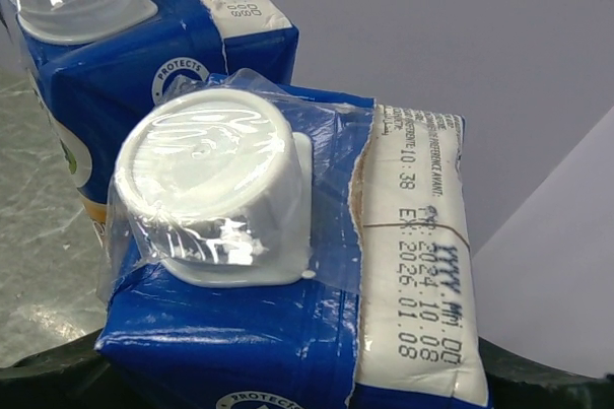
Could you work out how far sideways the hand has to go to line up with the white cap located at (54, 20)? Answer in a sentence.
The TCP must translate sideways to align with the white cap located at (54, 20), by 54 millimetres left.

